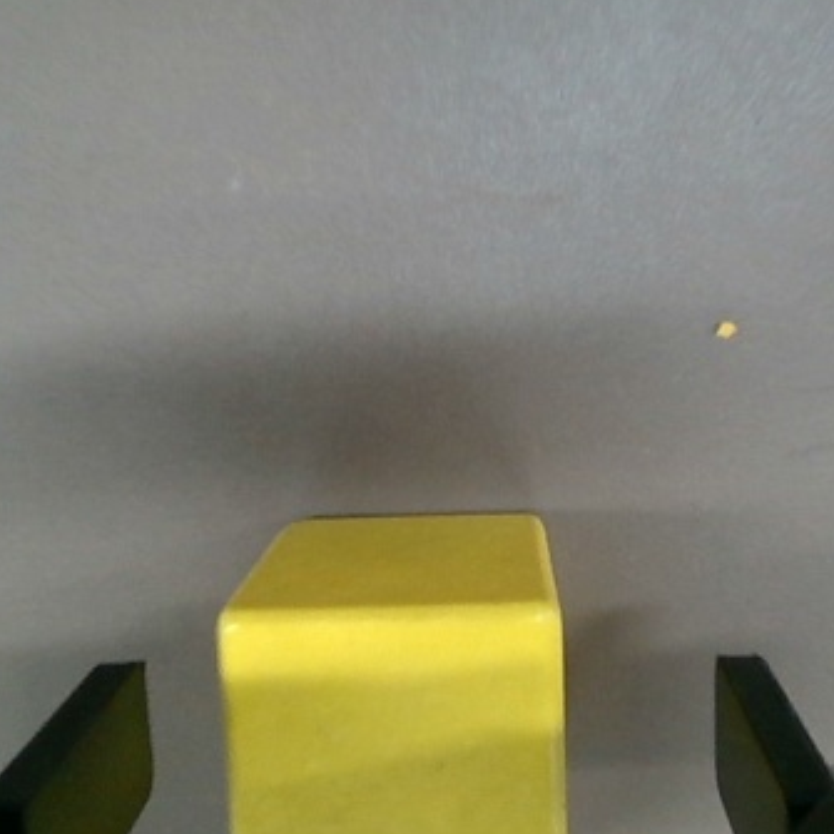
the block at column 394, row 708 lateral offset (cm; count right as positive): -0.4
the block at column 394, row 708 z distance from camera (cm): 13.4
